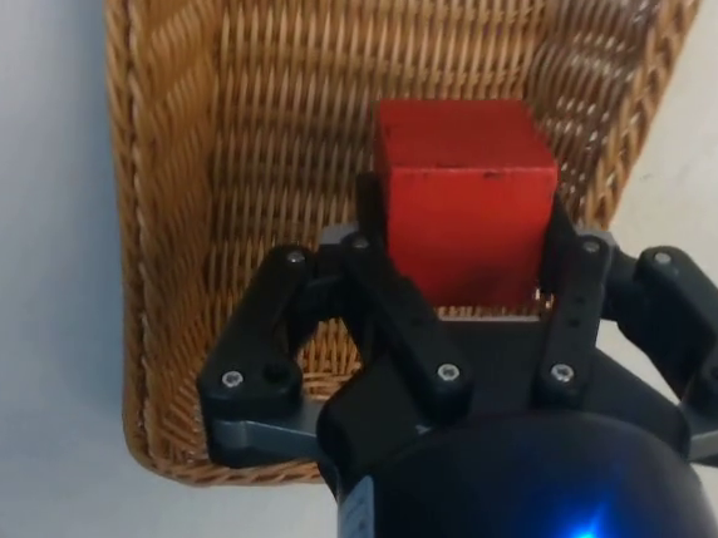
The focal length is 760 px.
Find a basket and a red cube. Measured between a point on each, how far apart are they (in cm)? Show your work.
Basket: pixel (241, 99), depth ≈ 30.8 cm
Red cube: pixel (467, 172), depth ≈ 18.9 cm
Offset in the image plane ≈ 9.0 cm
Depth offset = 30.8 − 18.9 = 11.9 cm
Total distance = √(offset in the image plane² + depth offset²) = √(9.0² + 11.9²) = 14.9 cm
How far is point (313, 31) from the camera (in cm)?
29.4
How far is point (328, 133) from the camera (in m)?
0.32
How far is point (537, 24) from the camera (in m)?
0.30
